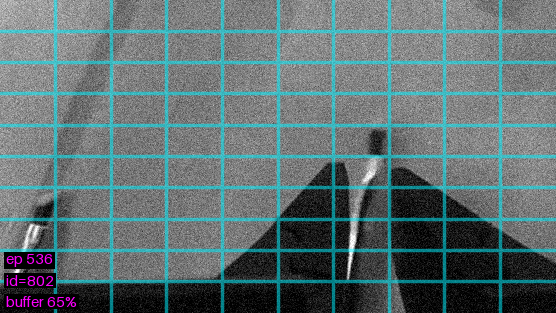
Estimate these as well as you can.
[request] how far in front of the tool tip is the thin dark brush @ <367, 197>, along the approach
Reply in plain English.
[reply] Only counting the approach direction, the thin dark brush @ <367, 197> is forward of the fingertip plane by 0.5 cm.
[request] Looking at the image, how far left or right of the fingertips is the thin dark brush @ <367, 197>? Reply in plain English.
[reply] The TCP must translate sideways to align with the thin dark brush @ <367, 197>, by 0.1 cm left.
